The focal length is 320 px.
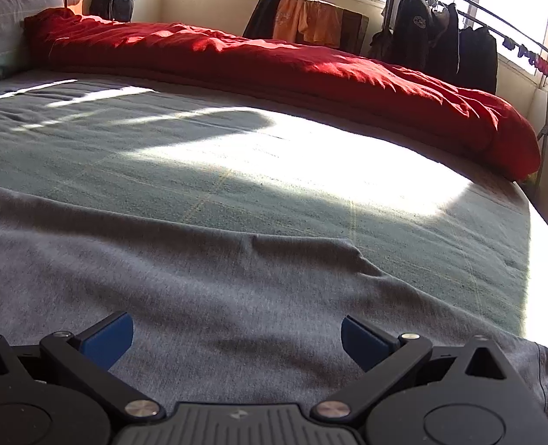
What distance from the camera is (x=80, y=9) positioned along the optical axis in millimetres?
1159

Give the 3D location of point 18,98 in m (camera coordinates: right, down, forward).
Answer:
(-0.595, -0.313, 0.551)

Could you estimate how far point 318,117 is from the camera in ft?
2.325

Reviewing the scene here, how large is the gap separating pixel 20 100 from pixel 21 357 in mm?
776

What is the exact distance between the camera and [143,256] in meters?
0.249

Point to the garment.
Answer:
[120, 272]

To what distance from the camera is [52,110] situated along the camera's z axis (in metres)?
0.506

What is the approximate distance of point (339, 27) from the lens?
154.3 centimetres

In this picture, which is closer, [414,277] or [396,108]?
[414,277]

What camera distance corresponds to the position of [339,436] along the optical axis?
0.159ft

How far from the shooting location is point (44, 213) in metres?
0.253

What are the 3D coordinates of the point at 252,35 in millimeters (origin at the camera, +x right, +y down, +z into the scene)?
(-94, -1080, 1645)

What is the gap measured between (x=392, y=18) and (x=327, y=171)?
1.648 metres

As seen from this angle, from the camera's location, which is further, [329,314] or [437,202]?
[437,202]

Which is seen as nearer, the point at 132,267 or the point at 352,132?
the point at 132,267

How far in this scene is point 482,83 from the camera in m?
1.492

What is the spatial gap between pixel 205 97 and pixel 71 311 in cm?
62.3

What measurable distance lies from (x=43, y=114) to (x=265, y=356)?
0.604 metres

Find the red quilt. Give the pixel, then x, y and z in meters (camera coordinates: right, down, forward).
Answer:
(272, 60), at (0.004, -0.410, 0.747)

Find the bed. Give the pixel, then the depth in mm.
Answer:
(206,151), 451 mm
